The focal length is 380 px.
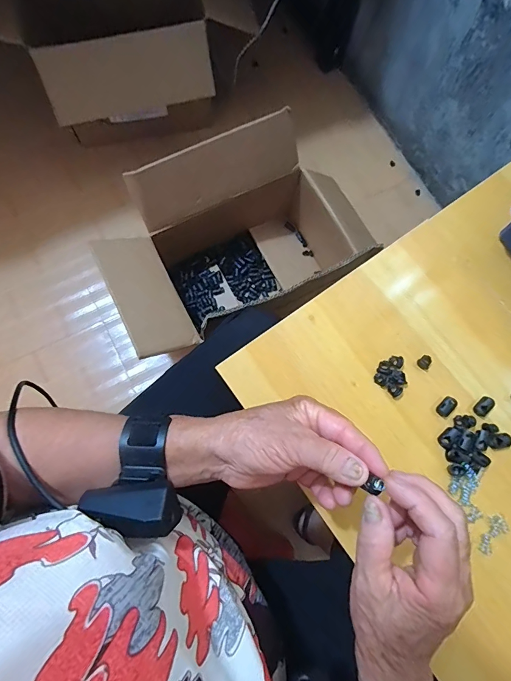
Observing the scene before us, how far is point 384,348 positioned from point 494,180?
25.4 centimetres

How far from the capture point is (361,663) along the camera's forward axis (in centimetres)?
25.1

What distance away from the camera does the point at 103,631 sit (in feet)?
0.583

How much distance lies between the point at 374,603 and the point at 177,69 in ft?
3.231

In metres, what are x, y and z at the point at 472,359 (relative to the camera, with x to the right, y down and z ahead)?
(0.237, 0.021, 0.419)

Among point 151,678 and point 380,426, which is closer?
point 151,678

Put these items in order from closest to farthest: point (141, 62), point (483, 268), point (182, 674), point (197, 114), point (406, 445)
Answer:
point (182, 674)
point (406, 445)
point (483, 268)
point (141, 62)
point (197, 114)

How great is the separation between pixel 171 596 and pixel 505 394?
14.86 inches

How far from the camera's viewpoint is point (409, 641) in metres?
0.226

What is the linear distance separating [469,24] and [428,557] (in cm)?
96.7

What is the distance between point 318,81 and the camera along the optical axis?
3.596ft

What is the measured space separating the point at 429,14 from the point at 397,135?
26.7 cm

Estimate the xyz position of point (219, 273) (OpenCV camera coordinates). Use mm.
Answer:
(-86, -159, 912)

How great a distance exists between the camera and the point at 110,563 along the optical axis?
0.683ft

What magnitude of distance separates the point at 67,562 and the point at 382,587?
18.3 cm

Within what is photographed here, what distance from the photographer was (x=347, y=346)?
15.94 inches

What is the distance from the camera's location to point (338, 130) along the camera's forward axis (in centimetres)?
108.4

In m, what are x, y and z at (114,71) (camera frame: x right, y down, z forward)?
(-0.292, -0.555, 0.790)

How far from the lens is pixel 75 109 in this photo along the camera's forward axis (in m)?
0.812

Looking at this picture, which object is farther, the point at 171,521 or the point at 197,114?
the point at 197,114

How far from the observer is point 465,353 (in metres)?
0.419

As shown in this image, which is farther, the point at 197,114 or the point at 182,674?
the point at 197,114

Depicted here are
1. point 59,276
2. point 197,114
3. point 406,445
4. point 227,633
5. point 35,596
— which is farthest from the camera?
point 197,114
